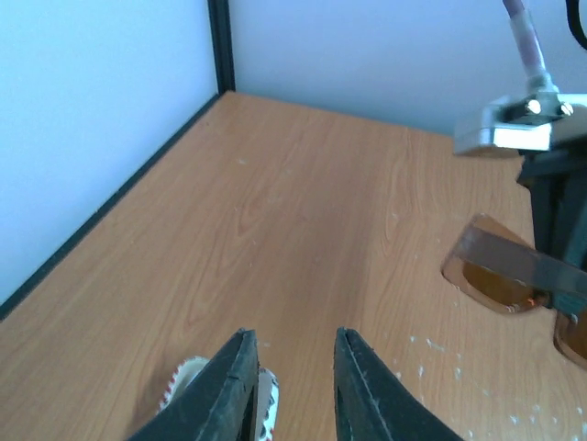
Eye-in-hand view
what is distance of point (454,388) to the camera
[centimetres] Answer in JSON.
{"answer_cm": 35.7}
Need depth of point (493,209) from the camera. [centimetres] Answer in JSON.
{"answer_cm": 53.3}
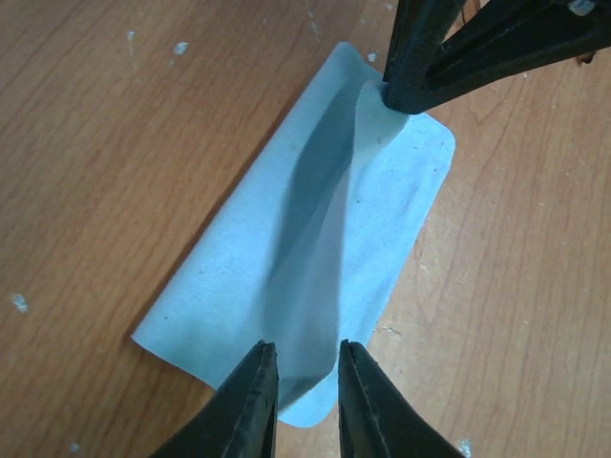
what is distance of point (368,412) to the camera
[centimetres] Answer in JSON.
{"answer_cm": 6.3}
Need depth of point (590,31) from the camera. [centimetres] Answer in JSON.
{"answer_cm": 9.6}
